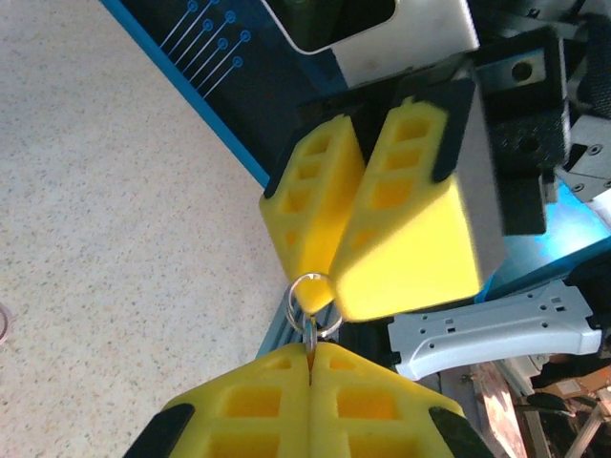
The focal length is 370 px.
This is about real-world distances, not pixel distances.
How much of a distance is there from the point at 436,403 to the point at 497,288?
0.63 m

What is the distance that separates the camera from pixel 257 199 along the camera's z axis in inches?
24.89

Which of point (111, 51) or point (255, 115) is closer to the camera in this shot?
point (111, 51)

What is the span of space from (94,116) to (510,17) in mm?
459

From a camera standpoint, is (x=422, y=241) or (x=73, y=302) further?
(x=73, y=302)

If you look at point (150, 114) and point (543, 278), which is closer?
point (150, 114)

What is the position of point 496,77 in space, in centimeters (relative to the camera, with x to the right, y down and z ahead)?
(6.3, -4.9, 12.0)

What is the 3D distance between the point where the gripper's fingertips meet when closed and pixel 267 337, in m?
0.42

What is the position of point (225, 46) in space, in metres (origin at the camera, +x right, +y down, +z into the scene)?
(-0.134, -0.308, 0.623)

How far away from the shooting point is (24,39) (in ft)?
1.42

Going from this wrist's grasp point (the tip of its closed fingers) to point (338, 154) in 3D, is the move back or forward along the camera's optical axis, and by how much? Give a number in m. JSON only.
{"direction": "forward", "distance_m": 0.026}

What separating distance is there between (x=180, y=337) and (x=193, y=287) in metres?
0.07

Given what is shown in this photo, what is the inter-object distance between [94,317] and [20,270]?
7.1 cm

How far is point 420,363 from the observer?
387 millimetres

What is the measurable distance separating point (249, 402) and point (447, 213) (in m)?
0.06

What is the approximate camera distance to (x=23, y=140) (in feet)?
1.22

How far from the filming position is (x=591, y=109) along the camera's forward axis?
0.580ft

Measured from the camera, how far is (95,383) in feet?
1.03

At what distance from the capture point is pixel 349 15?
0.12 metres

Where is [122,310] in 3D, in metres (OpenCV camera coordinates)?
(-0.179, 0.081, 0.362)

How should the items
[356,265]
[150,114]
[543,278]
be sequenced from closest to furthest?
[356,265], [150,114], [543,278]

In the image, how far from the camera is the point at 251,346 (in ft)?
1.52

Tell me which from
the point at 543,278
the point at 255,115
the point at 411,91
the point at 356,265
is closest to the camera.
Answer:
the point at 356,265

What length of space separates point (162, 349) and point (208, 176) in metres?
0.28

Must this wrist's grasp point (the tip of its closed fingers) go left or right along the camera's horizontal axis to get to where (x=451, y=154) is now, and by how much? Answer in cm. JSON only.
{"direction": "right", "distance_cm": 3.2}

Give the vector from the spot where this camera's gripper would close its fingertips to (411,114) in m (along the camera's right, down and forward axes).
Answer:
(0.029, -0.066, 0.012)

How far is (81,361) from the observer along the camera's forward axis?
1.028 feet
